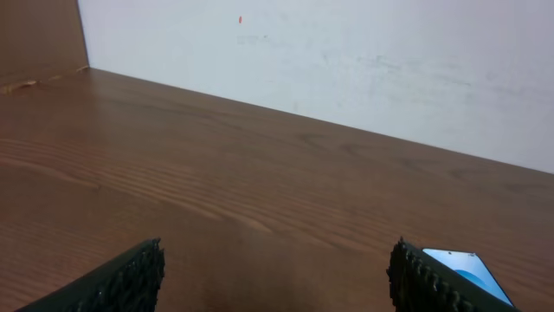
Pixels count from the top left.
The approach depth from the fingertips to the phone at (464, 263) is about 0.165 m.
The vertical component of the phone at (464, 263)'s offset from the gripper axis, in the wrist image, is 0.181 m down.
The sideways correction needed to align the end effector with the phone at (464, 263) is 0.215 m to the right.
